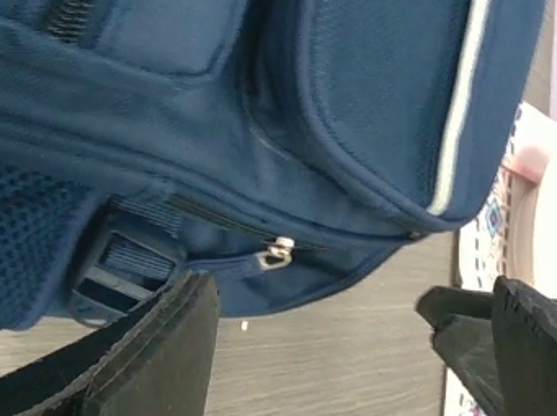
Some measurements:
<question>Left/right offset of the bag at 172,15 with respect to the end effector? Give it in cm.</question>
<answer>Estimate: 4.2 cm to the left.</answer>
<question>Along the gripper's forward direction, how far do the fingertips have left to the bag at 172,15? Give it in cm.</question>
<answer>Still 4.9 cm.</answer>
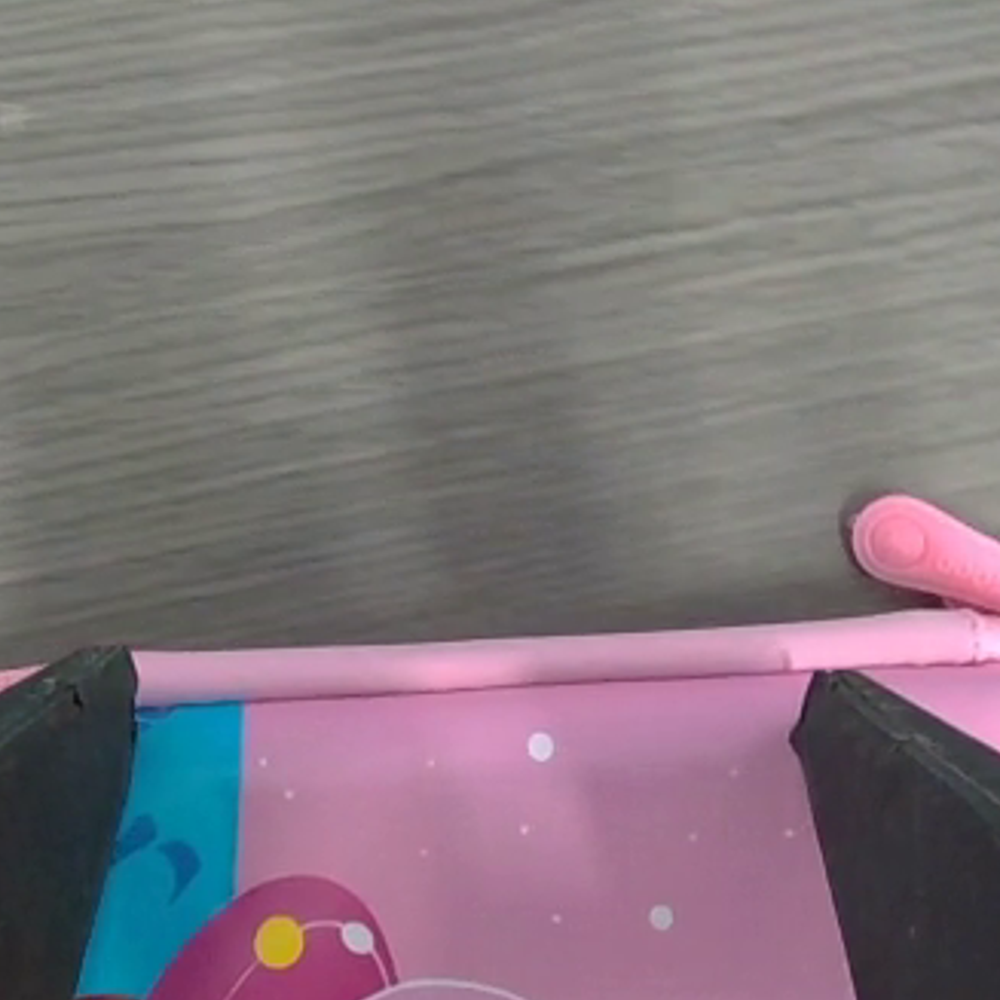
<question>Left/right offset of the pink pencil case at 732,943 with respect to the end effector? Give it in cm.</question>
<answer>Estimate: 3.2 cm to the right.</answer>
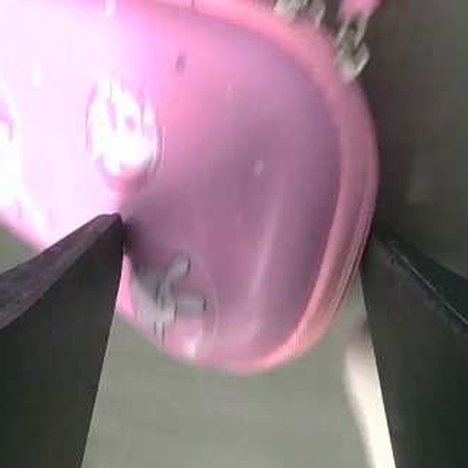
<question>Left/right offset of the case at 148,103 with respect to the end effector? Give it in cm.</question>
<answer>Estimate: 2.0 cm to the left.</answer>
